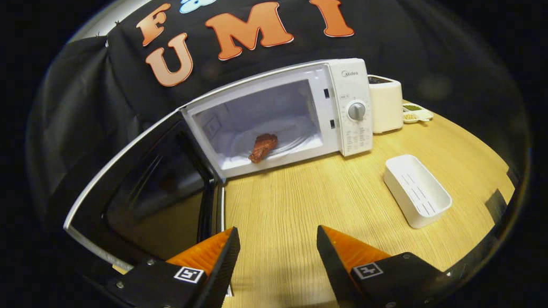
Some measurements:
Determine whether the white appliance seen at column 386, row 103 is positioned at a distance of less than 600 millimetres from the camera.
yes
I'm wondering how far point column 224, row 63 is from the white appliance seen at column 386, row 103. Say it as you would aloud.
six hundred fifty-nine millimetres
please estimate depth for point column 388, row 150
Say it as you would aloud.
three hundred sixty-three millimetres
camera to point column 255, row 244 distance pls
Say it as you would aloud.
two hundred sixty-two millimetres
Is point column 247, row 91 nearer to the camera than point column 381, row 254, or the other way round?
point column 381, row 254
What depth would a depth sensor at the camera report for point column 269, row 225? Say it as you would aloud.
two hundred ninety-three millimetres
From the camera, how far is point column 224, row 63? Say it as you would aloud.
six hundred fifty millimetres
